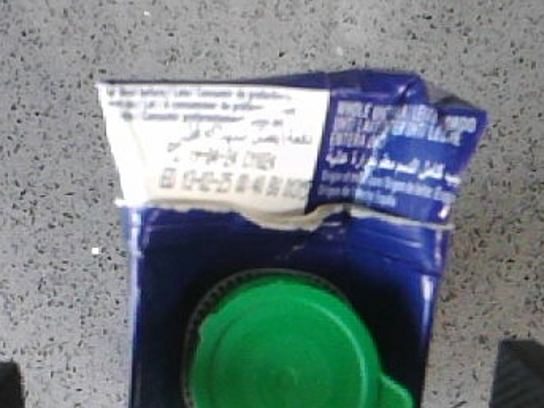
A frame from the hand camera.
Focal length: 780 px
What's the camera depth reading for the carton seen at (295, 211)? Round it. 14 centimetres
What's the camera depth reading for the green cap seen at (289, 396)? Round it. 13 centimetres
What's the camera depth reading for point (287, 365)? Round it. 13 centimetres
What's the camera depth reading for point (403, 292)? Round it. 14 centimetres
What's the camera depth reading for point (199, 319)? Round it. 13 centimetres
